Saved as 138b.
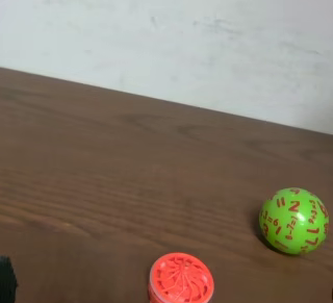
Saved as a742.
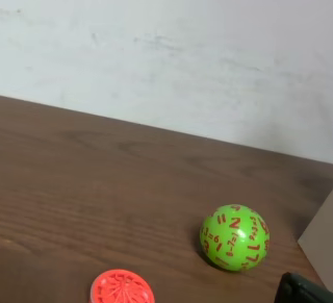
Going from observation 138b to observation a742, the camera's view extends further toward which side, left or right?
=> right
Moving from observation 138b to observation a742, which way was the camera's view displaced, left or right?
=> right
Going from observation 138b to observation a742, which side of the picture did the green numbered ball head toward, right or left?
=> left
